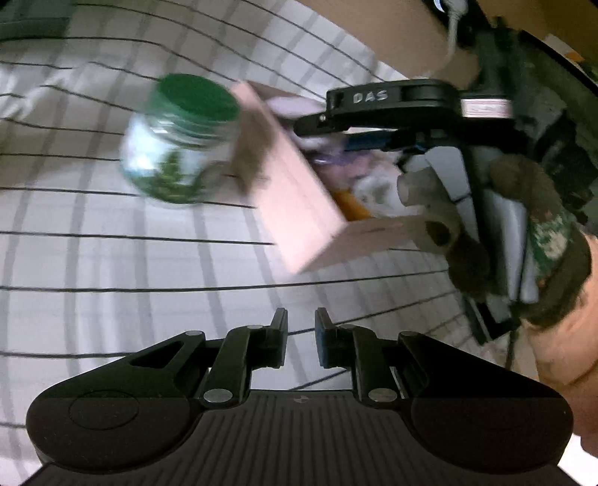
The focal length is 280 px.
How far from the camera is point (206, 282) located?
16.5 centimetres

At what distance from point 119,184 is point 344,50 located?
1.055 feet

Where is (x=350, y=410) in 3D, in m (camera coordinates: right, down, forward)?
(0.012, 0.038, 0.057)

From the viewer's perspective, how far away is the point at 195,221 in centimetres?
18.8

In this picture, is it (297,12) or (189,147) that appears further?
(297,12)

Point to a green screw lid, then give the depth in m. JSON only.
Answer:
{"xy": [196, 100], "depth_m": 0.140}

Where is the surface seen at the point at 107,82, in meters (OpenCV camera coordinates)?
(-0.178, -0.152, 0.175)

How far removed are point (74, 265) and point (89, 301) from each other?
2.4cm

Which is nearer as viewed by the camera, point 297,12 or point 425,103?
point 425,103

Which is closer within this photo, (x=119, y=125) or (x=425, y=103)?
(x=425, y=103)

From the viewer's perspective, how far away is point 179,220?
0.592ft

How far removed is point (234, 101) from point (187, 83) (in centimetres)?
3.4

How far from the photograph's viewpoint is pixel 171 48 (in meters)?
0.208

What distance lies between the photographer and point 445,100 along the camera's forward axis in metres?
0.126

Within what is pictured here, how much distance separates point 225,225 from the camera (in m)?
0.202

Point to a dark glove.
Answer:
(572, 278)

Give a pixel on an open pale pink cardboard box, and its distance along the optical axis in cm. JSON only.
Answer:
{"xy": [295, 209], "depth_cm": 20.9}

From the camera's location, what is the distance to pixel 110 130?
7.19 inches

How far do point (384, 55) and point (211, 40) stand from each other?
0.262 meters

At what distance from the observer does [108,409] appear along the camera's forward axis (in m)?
0.048
